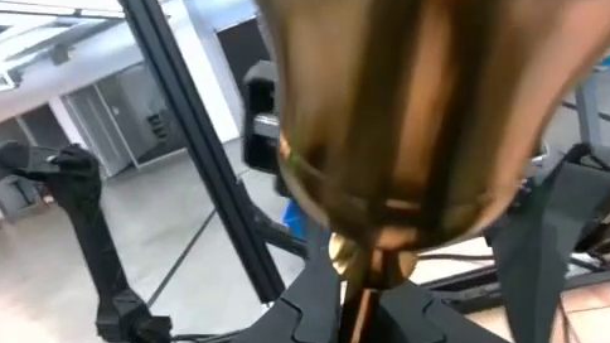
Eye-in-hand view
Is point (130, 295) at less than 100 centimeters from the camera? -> yes
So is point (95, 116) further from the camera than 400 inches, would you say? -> no
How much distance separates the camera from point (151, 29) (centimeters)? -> About 49 centimeters from the camera.
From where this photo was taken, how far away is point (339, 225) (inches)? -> Somewhere near 3 inches.
